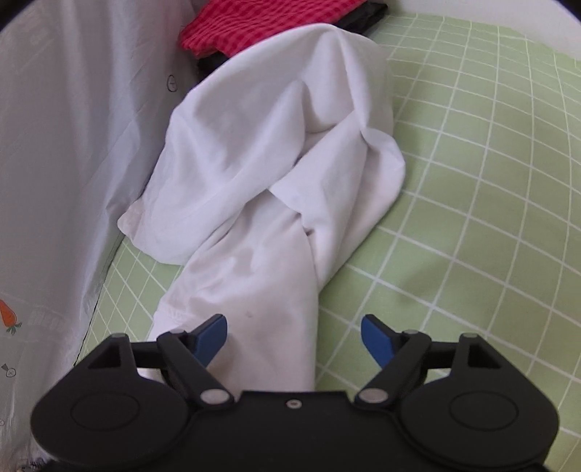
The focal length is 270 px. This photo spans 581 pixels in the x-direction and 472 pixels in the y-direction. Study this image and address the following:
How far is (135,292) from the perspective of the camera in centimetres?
29.7

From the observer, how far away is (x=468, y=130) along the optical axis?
0.628ft

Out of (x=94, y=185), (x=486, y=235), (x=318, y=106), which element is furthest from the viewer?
(x=94, y=185)

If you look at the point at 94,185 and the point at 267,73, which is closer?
the point at 267,73

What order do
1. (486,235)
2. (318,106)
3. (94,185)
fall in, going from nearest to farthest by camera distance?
(486,235) < (318,106) < (94,185)

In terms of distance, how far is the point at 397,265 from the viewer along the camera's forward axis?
0.608 feet

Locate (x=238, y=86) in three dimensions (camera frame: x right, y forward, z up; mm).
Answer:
(-45, 175, 127)

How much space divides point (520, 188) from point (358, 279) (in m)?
0.156

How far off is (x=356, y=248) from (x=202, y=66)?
38.7cm

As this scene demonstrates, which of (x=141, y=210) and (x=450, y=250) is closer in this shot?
(x=450, y=250)

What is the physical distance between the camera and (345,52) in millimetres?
162

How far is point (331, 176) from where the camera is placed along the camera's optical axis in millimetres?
187

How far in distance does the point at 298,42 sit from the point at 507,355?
0.272m

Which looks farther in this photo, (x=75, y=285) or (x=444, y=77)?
(x=75, y=285)

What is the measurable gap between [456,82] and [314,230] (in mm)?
230

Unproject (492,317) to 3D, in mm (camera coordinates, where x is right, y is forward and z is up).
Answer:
(131, 146, -43)

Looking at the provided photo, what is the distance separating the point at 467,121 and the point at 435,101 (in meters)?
0.042

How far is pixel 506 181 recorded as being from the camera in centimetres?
16.6

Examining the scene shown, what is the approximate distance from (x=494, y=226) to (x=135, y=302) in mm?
378

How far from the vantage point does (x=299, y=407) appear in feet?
0.175

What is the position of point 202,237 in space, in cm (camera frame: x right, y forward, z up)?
(-8.5, 23.3, 1.4)

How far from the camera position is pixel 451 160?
191 millimetres

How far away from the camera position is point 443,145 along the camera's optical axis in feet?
0.650
